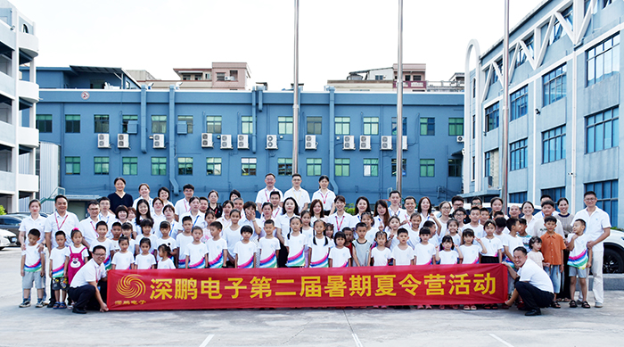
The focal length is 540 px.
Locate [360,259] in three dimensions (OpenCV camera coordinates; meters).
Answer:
(0.79, 1.39, 8.76)

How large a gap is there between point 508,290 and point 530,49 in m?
20.7

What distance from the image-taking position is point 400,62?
49.3ft

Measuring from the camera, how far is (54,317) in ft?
25.5

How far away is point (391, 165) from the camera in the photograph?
118 ft

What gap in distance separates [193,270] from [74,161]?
31.0 m

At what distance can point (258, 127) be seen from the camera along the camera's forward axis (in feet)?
117

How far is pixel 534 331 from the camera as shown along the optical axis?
266 inches

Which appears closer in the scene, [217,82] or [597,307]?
[597,307]

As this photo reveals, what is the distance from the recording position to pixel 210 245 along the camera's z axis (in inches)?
340

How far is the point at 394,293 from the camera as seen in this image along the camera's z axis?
8.34m

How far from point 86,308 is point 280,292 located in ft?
9.86

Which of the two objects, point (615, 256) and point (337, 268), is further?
point (615, 256)

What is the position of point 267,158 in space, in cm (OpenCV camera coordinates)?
(-293, -101, 3572)

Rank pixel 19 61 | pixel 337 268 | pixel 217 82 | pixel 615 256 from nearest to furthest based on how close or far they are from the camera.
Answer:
pixel 337 268 < pixel 615 256 < pixel 19 61 < pixel 217 82

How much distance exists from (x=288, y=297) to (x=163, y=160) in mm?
29213

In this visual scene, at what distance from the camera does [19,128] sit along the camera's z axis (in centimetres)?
2780

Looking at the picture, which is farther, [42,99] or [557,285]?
[42,99]

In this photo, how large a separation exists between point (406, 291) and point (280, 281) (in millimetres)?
1968

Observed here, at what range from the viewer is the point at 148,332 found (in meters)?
6.77

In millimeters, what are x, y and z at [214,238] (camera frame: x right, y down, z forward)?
(-1571, 1047, 8648)

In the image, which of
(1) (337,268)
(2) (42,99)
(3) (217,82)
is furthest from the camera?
(3) (217,82)

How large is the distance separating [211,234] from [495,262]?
181 inches
